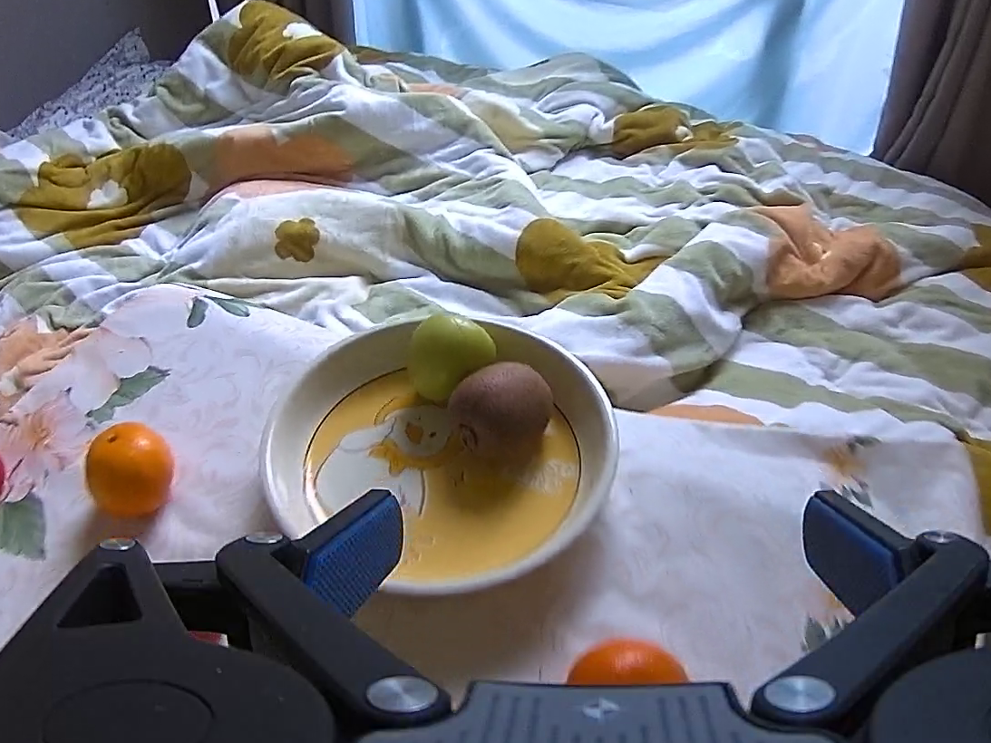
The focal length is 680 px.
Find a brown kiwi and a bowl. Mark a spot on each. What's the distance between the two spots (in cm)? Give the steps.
Brown kiwi: at (500, 409), depth ≈ 36.3 cm
Bowl: at (314, 417), depth ≈ 38.2 cm
Gap across the image ≈ 11.9 cm
Depth gap = 38.2 − 36.3 = 1.9 cm
Straight-line distance = √(gap across the image² + depth gap²) = √(11.9² + 1.9²) = 12.1 cm
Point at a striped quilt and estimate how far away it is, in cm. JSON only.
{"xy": [726, 270], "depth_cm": 79.6}
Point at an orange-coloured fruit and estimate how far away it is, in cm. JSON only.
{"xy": [127, 462], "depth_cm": 30.5}
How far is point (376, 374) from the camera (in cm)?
41.8
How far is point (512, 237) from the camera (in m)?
0.817
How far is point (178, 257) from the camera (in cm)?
80.1
